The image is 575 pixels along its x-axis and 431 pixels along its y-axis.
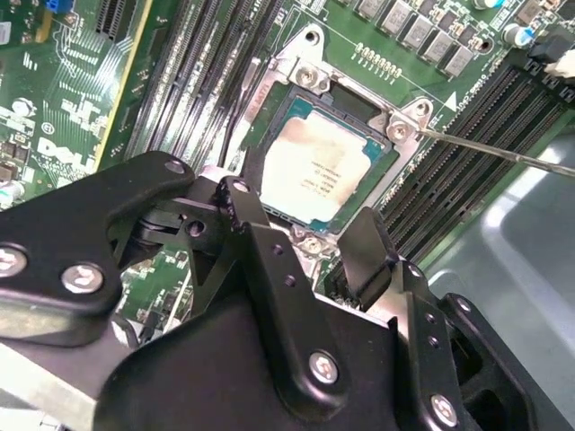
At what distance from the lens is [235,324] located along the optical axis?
2.74 inches

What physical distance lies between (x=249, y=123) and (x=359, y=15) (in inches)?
2.39

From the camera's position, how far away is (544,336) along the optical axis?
0.438ft

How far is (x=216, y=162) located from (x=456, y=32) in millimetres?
113

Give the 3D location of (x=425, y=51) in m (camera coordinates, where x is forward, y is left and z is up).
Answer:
(0.137, -0.054, 0.063)

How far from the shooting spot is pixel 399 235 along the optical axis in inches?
7.36

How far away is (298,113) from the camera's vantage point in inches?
5.87

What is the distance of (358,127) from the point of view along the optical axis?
15.4cm

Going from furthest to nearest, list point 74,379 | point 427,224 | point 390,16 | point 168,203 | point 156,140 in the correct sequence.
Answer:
1. point 427,224
2. point 156,140
3. point 390,16
4. point 168,203
5. point 74,379

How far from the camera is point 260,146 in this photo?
16.0cm

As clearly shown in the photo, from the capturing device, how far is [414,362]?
0.247ft

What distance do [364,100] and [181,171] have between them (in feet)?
0.285

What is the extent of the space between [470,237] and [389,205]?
0.048 metres

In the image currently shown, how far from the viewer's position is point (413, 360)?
0.075 metres

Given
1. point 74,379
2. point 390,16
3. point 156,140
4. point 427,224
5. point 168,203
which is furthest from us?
point 427,224

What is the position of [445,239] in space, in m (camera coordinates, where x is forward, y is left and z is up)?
(0.189, -0.085, -0.014)

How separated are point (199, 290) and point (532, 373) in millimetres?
126

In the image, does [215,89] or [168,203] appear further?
[215,89]

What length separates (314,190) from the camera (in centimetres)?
16.5

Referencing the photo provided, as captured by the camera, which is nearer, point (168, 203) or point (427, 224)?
point (168, 203)

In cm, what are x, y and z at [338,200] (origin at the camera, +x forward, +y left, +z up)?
(16.8, -2.5, 0.6)

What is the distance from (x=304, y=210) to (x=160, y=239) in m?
0.086

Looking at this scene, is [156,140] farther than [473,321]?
Yes
